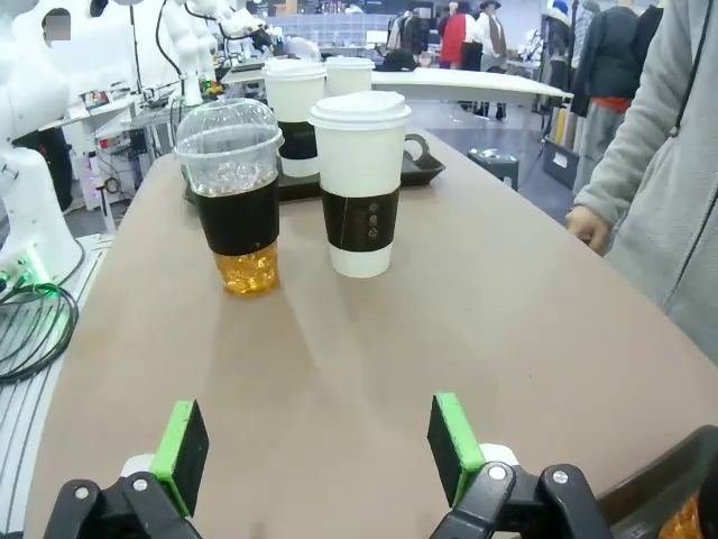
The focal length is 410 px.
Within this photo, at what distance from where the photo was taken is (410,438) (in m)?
0.254

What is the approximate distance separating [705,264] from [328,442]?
1.418ft

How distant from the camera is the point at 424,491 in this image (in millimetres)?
222

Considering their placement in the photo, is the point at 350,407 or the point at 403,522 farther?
the point at 350,407

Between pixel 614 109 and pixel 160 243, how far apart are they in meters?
2.775

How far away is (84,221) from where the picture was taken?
8.156 ft

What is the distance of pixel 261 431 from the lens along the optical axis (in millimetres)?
258

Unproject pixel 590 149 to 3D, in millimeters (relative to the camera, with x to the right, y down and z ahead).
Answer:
(1607, -900, 2423)

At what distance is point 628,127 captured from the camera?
47.3cm

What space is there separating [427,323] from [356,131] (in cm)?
17.2

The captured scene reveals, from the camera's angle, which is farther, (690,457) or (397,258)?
(397,258)

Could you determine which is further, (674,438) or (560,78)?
(560,78)

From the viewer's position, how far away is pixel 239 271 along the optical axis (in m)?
0.360

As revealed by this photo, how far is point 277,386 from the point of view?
11.48 inches

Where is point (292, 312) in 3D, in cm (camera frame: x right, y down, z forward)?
(-6.1, 3.0, 36.2)

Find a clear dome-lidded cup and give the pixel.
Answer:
(236, 197)

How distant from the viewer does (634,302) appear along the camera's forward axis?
14.34 inches

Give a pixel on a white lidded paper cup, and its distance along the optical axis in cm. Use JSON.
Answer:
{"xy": [361, 185], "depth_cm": 34.1}

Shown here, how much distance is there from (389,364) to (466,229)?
0.804ft
